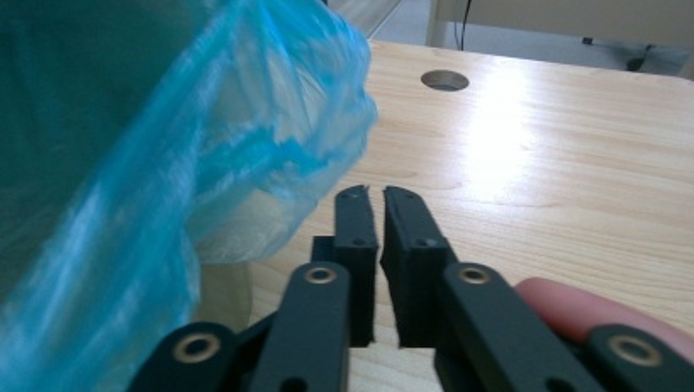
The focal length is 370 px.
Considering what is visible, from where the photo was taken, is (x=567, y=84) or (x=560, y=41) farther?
(x=560, y=41)

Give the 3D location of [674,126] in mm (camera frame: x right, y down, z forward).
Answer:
(286, -61, 321)

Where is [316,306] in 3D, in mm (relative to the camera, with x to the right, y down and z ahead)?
(-5, 19, 62)

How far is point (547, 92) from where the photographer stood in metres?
0.366

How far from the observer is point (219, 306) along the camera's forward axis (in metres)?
0.174

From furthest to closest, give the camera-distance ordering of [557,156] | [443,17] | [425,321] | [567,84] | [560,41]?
[560,41]
[443,17]
[567,84]
[557,156]
[425,321]

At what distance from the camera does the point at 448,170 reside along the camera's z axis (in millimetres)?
278

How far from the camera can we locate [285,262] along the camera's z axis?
0.218 meters

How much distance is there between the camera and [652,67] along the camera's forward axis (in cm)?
185.9

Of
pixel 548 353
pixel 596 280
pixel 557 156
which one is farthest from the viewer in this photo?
pixel 557 156

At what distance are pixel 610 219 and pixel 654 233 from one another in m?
0.024

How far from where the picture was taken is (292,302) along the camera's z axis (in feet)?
0.207

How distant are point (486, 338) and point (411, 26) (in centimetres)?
248.2

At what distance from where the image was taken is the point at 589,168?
280mm

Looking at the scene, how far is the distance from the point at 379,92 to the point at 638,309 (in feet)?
0.880

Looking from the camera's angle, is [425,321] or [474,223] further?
[474,223]

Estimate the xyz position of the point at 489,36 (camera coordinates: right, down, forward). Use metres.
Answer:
(0.841, -0.943, 2.168)

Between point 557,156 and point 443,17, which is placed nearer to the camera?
point 557,156

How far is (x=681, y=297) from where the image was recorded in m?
0.199

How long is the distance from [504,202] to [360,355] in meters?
0.145

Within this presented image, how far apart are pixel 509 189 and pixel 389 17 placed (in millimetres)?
2427

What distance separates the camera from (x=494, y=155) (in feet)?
0.958

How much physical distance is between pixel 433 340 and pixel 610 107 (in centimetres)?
36.7
